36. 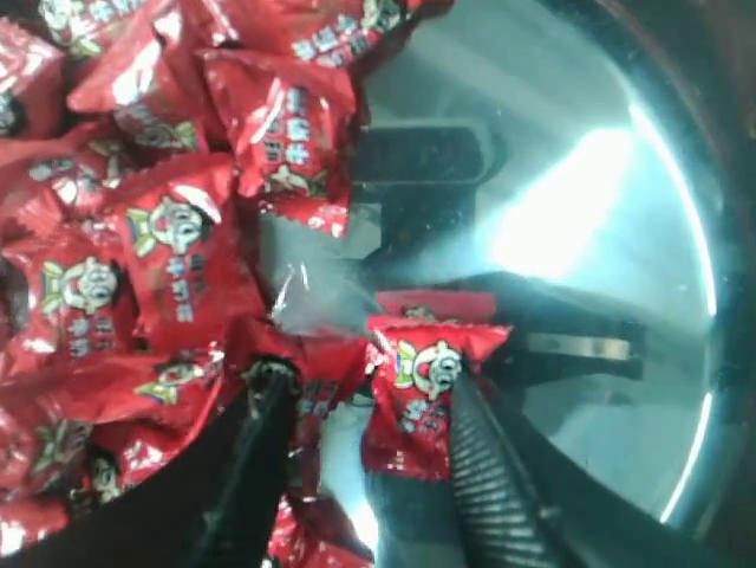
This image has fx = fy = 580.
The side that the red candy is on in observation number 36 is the left.
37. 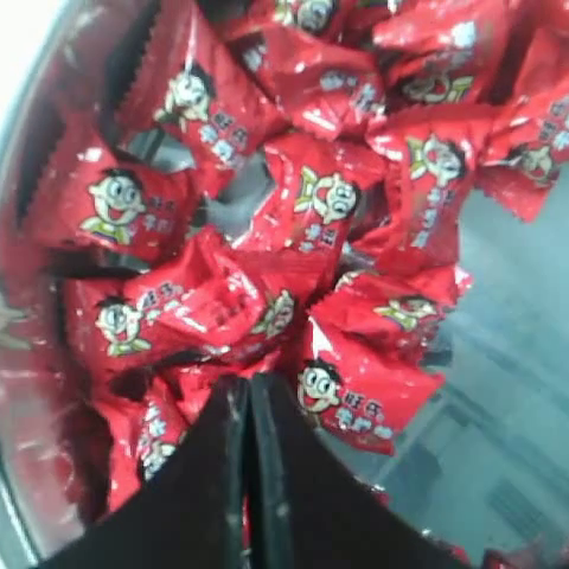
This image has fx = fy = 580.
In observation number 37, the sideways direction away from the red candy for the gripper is right.
